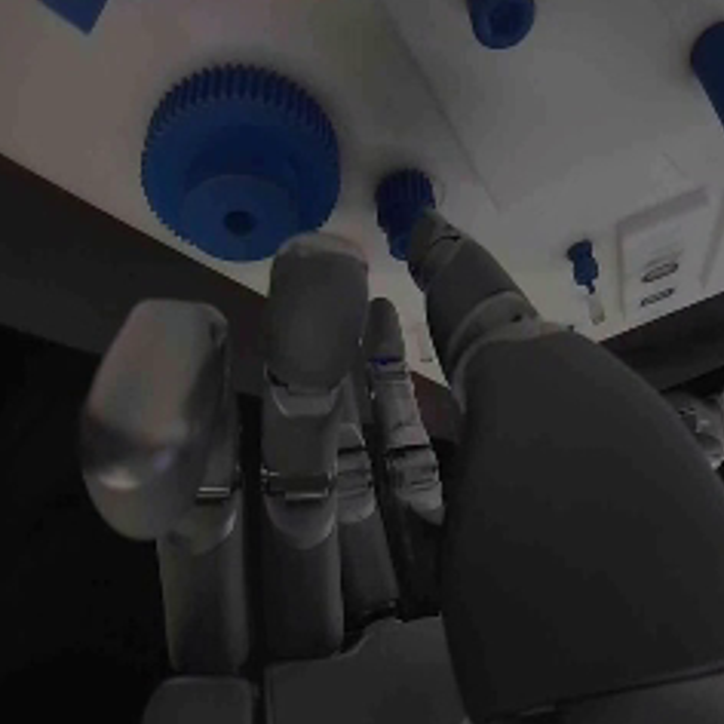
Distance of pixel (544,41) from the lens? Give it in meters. 0.083
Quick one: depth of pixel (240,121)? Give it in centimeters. 10.2
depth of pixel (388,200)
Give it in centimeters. 14.0
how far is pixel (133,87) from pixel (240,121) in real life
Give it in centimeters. 3.5
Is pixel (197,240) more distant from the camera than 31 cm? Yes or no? no
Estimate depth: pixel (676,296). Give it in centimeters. 24.3
